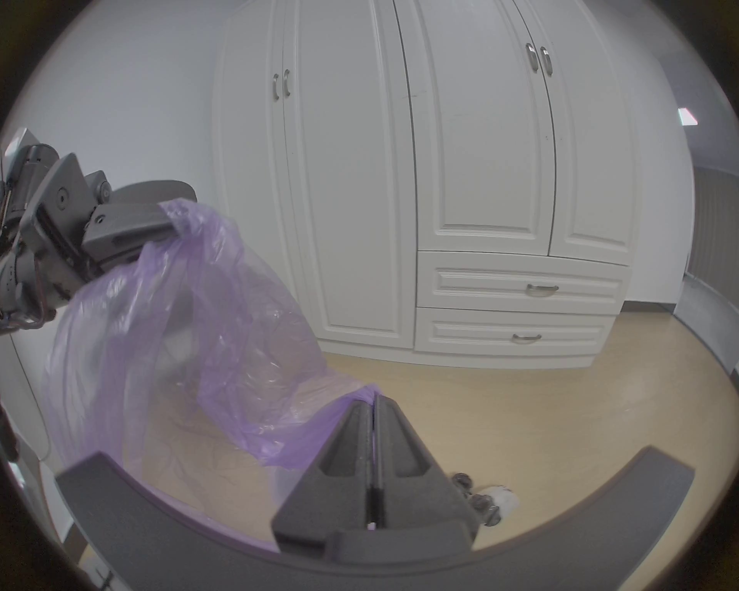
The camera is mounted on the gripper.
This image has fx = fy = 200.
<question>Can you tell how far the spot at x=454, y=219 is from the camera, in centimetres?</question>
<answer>Looks like 50.5 cm.</answer>
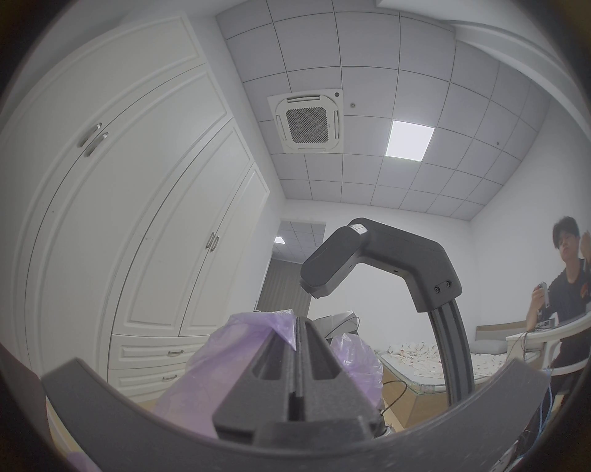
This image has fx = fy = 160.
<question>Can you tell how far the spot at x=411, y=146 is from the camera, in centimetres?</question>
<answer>Looks like 163.2 cm.</answer>
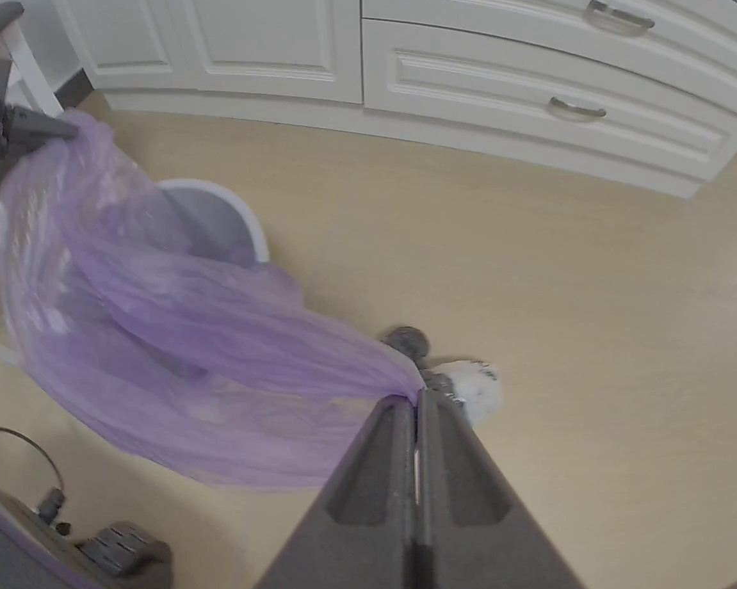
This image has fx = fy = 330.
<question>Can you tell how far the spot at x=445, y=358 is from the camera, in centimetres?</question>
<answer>Looks like 46.1 cm.</answer>
